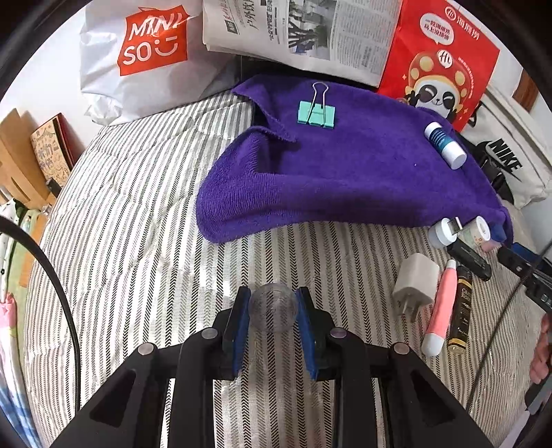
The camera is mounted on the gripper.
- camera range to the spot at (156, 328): 11.0 cm
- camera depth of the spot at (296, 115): 21.9 cm
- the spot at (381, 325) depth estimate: 12.1 cm
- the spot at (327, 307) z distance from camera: 12.6 cm
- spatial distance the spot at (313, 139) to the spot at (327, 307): 16.4 cm
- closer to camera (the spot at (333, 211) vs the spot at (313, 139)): the spot at (333, 211)
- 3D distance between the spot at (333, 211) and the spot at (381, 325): 8.6 cm
